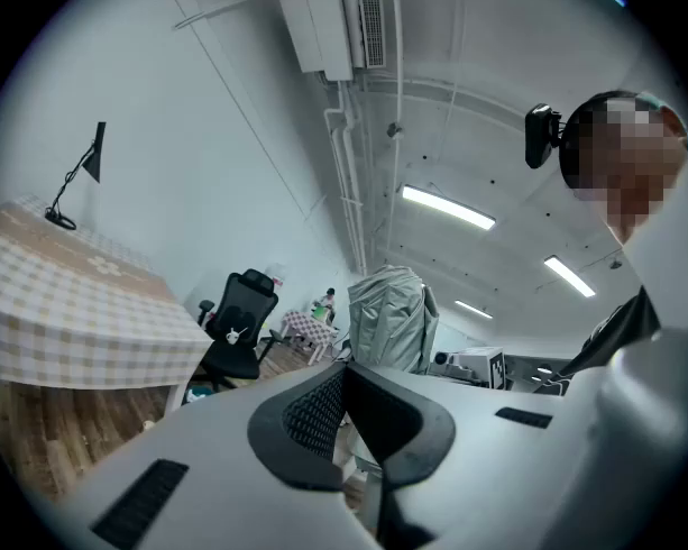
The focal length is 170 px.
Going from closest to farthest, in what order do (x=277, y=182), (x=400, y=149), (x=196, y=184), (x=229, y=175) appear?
(x=196, y=184), (x=229, y=175), (x=277, y=182), (x=400, y=149)

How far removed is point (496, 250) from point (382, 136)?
301.5cm

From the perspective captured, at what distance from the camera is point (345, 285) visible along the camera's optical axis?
207.49 inches

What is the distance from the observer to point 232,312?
128.9 cm

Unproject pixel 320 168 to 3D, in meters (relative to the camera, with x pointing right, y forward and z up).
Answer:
(-0.338, 2.183, 1.518)

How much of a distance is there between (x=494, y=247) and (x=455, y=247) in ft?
2.764

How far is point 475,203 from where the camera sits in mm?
2158

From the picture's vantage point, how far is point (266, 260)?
2.063 meters

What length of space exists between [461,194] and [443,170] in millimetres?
496

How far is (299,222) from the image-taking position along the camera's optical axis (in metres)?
2.313

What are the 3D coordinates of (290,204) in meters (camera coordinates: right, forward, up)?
(-0.685, 2.015, 0.894)

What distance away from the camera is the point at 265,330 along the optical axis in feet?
8.375

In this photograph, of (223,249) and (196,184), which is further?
(223,249)

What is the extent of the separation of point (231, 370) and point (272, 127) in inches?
82.69

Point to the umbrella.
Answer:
(390, 320)

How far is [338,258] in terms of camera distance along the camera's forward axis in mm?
4029

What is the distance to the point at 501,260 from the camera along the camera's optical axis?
9.223 feet

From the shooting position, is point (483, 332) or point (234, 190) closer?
point (234, 190)
